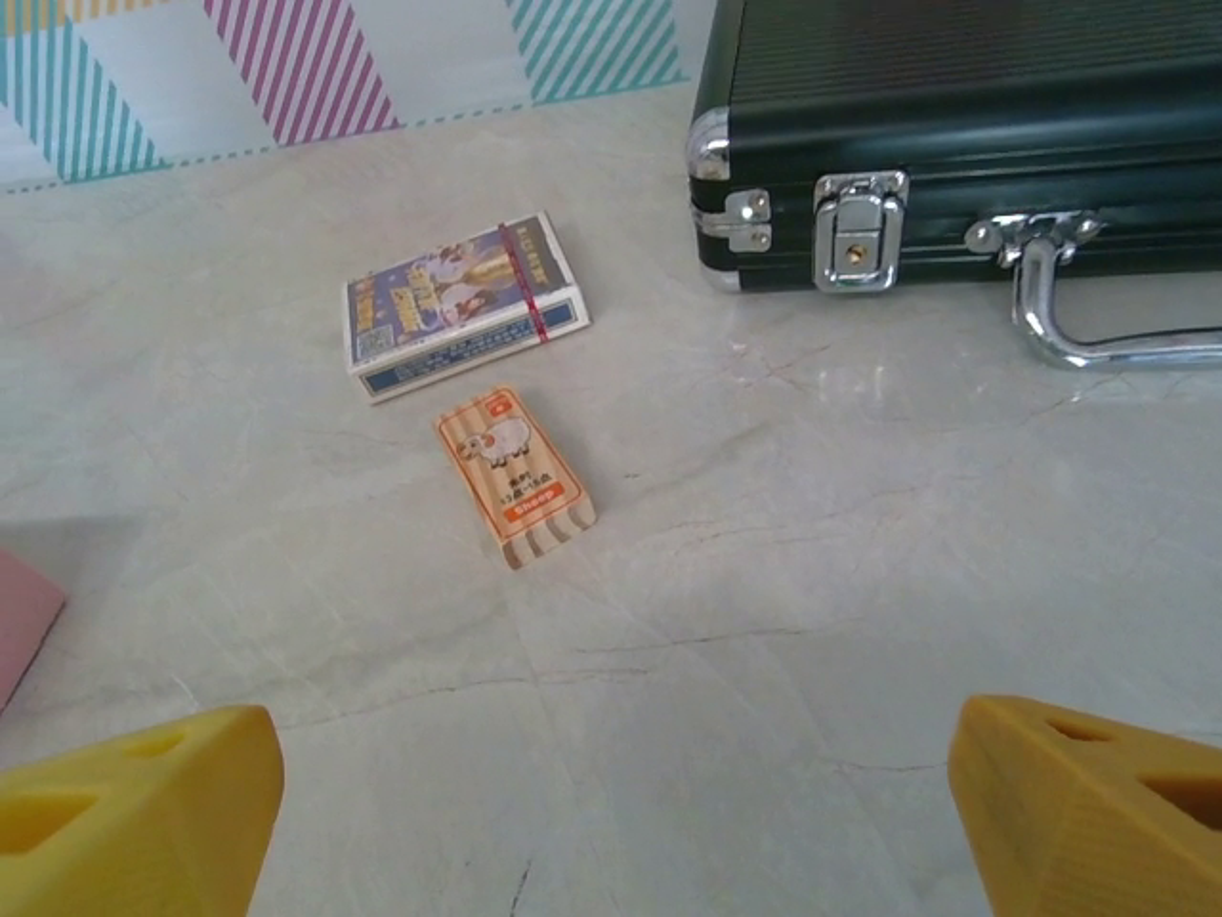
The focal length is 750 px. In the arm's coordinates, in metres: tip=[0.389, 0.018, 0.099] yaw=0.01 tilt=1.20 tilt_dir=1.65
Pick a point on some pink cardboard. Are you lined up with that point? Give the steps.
Pink cardboard: pixel (31, 600)
Going straight down, the gripper lands at: (692, 901)
Error right in the picture ≈ -0.208 m
Error up in the picture ≈ 0.094 m
Picture right, in the arm's axes = (cos(yaw), sin(yaw)) = (cos(0.01), sin(0.01)) = (1.000, 0.010)
Picture up, in the arm's axes = (-sin(yaw), cos(yaw)) = (-0.010, 1.000)
Move = error right × picture right + error up × picture up = -0.208 × (1.000, 0.010) + 0.094 × (-0.010, 1.000) = (-0.209, 0.092) m
Target = tip + move = (0.389, 0.018) + (-0.209, 0.092) = (0.180, 0.110) m
Distance to move = √((-0.209)² + 0.092²) = 0.228 m
Lined up (within 0.02 m)? 0.228 ≥ 0.02, so no
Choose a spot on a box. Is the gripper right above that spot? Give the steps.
Box: pixel (485, 297)
Going straight down, the gripper lands at: (692, 901)
Error right in the picture ≈ -0.057 m
Error up in the picture ≈ 0.193 m
Picture right, in the arm's axes = (cos(yaw), sin(yaw)) = (cos(0.01), sin(0.01)) = (1.000, 0.010)
Picture up, in the arm's axes = (-sin(yaw), cos(yaw)) = (-0.010, 1.000)
Move = error right × picture right + error up × picture up = -0.057 × (1.000, 0.010) + 0.193 × (-0.010, 1.000) = (-0.059, 0.192) m
Target = tip + move = (0.389, 0.018) + (-0.059, 0.192) = (0.330, 0.210) m
Distance to move = √((-0.059)² + 0.192²) = 0.201 m
Lined up (within 0.02 m)? 0.201 ≥ 0.02, so no
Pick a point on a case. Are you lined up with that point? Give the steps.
Case: pixel (881, 144)
Going straight down, the gripper lands at: (692, 901)
Error right in the picture ≈ 0.076 m
Error up in the picture ≈ 0.171 m
Picture right, in the arm's axes = (cos(yaw), sin(yaw)) = (cos(0.01), sin(0.01)) = (1.000, 0.010)
Picture up, in the arm's axes = (-sin(yaw), cos(yaw)) = (-0.010, 1.000)
Move = error right × picture right + error up × picture up = 0.076 × (1.000, 0.010) + 0.171 × (-0.010, 1.000) = (0.074, 0.172) m
Target = tip + move = (0.389, 0.018) + (0.074, 0.172) = (0.463, 0.190) m
Distance to move = √(0.074² + 0.172²) = 0.187 m
Lined up (within 0.02 m)? 0.187 ≥ 0.02, so no
